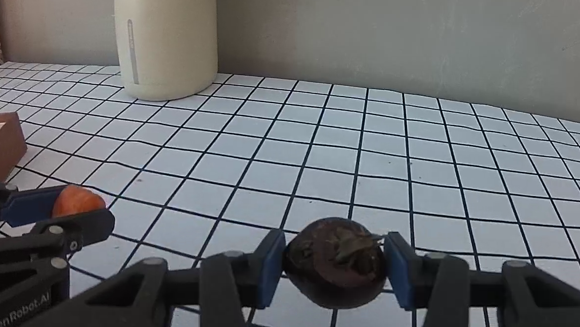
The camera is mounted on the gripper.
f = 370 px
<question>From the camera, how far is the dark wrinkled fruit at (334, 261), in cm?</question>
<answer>It's 12.7 cm away.</answer>
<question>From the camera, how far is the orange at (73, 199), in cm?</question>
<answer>It's 16.2 cm away.</answer>
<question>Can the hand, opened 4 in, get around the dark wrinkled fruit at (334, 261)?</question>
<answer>Yes</answer>
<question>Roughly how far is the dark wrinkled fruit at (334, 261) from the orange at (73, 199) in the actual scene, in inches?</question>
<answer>Looks like 5.8 in.</answer>
